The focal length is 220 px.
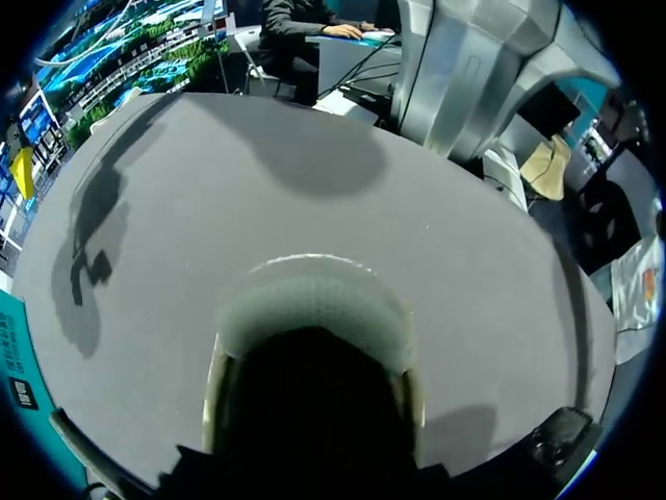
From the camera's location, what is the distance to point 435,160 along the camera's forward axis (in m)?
0.226

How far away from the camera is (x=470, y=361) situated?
0.441 feet

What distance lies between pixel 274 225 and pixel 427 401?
18.6cm

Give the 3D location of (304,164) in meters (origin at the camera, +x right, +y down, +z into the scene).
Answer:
(-0.022, -0.086, 0.209)

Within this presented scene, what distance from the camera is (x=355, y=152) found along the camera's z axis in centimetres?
22.1

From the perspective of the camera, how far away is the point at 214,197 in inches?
7.38

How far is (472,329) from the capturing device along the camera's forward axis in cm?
14.6

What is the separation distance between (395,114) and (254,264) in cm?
62.0

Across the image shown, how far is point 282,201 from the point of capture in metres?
0.188

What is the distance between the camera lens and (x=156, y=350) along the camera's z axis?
12.3 centimetres

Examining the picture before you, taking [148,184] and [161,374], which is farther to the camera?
[148,184]

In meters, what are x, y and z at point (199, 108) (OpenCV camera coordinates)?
(-0.211, -0.233, 0.265)

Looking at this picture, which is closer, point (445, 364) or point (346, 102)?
point (445, 364)

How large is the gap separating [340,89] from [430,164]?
2.252 ft

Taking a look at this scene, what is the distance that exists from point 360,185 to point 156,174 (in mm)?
244

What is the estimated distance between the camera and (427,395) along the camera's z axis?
12.5cm

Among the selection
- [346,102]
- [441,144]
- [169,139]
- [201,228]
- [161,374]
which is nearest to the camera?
[161,374]

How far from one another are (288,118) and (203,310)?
9.54 inches

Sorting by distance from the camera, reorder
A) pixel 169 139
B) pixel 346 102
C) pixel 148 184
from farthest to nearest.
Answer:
1. pixel 346 102
2. pixel 169 139
3. pixel 148 184

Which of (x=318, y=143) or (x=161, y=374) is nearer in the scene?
(x=161, y=374)

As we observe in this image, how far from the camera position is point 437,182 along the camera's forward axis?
21.1 cm

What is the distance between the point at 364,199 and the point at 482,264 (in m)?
0.131

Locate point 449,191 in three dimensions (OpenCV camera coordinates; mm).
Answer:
(133, -63, 207)
